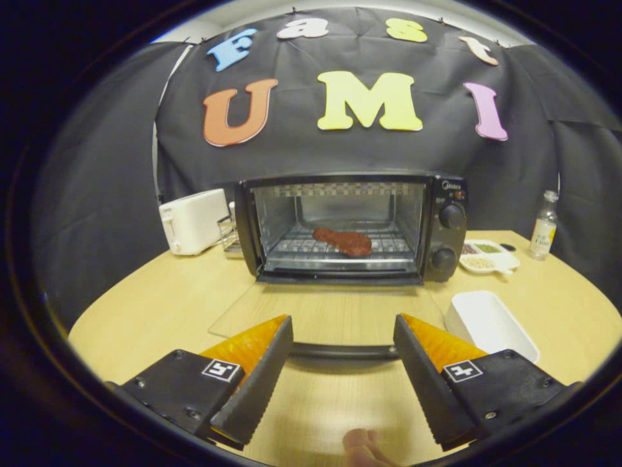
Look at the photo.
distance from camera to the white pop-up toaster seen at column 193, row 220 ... 19.0 inches
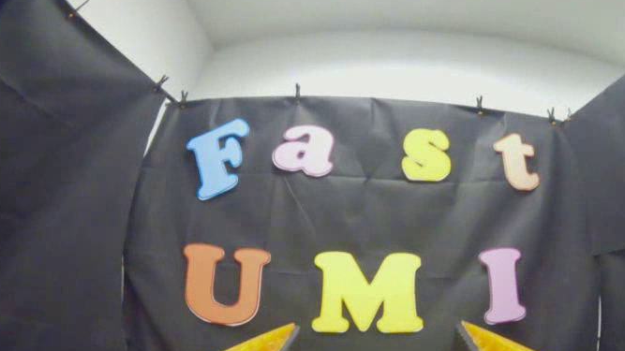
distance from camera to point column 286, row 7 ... 86.0 inches
